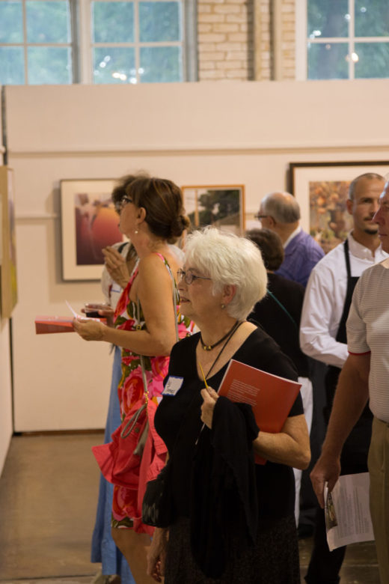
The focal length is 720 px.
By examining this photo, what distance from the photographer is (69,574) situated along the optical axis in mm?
4105

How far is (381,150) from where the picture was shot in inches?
283

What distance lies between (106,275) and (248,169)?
2992mm

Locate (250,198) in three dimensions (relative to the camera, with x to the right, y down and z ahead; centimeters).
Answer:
(56, -93, 711)

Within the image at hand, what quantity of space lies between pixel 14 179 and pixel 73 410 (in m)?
2.33

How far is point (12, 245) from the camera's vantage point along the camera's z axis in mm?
6238

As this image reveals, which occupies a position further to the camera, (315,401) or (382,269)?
(315,401)

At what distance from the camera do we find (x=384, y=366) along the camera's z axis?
2375 mm

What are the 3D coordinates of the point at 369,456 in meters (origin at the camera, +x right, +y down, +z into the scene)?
(0.60, 0.56, 2.47)

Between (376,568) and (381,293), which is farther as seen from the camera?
(376,568)

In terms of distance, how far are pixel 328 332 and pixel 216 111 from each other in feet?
12.6

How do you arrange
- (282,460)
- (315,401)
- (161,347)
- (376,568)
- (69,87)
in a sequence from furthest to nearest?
1. (69,87)
2. (315,401)
3. (376,568)
4. (161,347)
5. (282,460)

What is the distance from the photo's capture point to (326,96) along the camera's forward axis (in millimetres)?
7094

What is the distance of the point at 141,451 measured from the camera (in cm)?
294

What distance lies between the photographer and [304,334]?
378 cm

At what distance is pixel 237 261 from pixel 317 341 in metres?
1.53

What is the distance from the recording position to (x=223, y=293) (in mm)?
2307

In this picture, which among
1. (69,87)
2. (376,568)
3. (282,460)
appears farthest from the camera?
(69,87)

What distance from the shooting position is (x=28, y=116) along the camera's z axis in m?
6.92

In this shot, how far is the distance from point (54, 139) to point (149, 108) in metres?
0.98

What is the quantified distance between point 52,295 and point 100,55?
367 centimetres

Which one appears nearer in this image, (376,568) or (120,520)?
(120,520)

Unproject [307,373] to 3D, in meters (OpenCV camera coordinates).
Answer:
(0.65, 0.47, 4.14)
